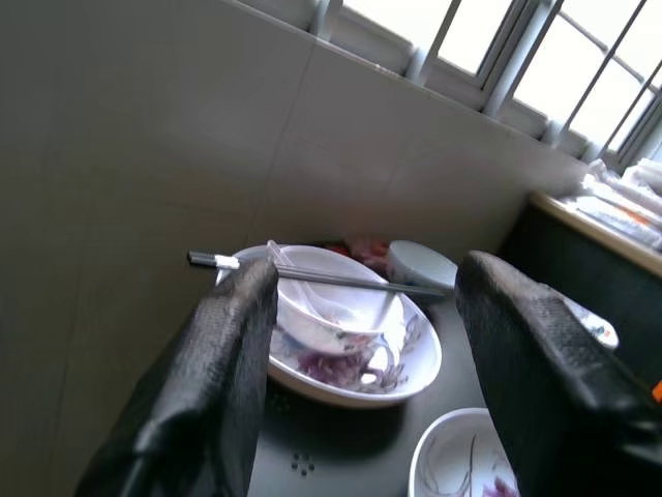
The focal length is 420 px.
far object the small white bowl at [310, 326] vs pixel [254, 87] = Pixel [254, 87]
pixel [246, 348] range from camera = 7 cm
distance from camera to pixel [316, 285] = 38 cm
